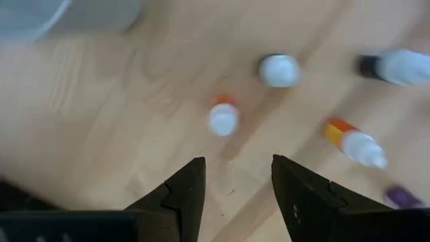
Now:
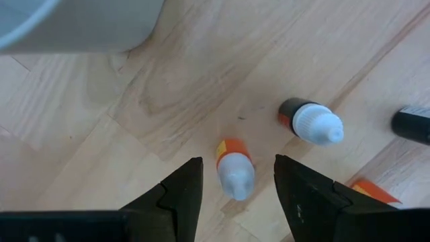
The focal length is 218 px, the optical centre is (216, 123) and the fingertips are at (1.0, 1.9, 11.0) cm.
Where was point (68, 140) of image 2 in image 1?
[89, 111]
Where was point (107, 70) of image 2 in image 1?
[112, 47]
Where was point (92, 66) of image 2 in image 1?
[99, 46]
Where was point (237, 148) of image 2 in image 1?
[225, 100]
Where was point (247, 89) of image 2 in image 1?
[228, 50]
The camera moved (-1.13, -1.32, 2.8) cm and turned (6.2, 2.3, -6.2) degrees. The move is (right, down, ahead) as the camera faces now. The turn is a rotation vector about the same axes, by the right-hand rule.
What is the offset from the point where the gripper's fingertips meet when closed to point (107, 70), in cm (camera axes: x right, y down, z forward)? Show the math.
In image 1: (112, 47)
Lens distortion: small
Without the rotation = (112, 47) rotated by (-6.2, -2.3, 6.2) degrees = (112, 60)
Shift in y = 60 − 70 = -10 px
Pixels from centre = 60 − 123 = -63 px
Depth = (focal length × move down − pixels from centre × move ahead) ÷ shift = (218 × (-1.32) − (-63) × 2.8) ÷ (-10) = (-287.76 − (-176.4)) ÷ (-10) = -111.36 ÷ (-10) = 11.1 cm
Right of the camera = (x − centre x) × depth ÷ focal length = (107 − 216) × 11.1 ÷ 218 = -5.5 cm
Down from the camera = (y − centre y) × depth ÷ focal length = (70 − 123) × 11.1 ÷ 218 = -2.7 cm
From the fingertips = (right, down, depth) − fingertips = (-5.5, -2.7, 11.1) − (1.0, 1.9, 11.0) = (-6.5, -4.6, 0.1) cm
Between the fingers? no
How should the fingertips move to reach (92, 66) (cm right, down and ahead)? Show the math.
In image 1: (99, 46)
Lens distortion: small
Without the rotation = (99, 46) rotated by (-6.2, -2.3, 6.2) degrees = (100, 58)
Shift in x = 100 − 92 = 8 px, too small to triangulate
Depth ≈ 11.9 cm
Right of the camera = (x − centre x) × depth ÷ focal length = (92 − 216) × 11.9 ÷ 218 = -6.8 cm
Down from the camera = (y − centre y) × depth ÷ focal length = (66 − 123) × 11.9 ÷ 218 = -3.1 cm
From the fingertips = (right, down, depth) − fingertips = (-6.8, -3.1, 11.9) − (1.0, 1.9, 11.0) = (-7.8, -5.0, 0.9) cm
Between the fingers? no
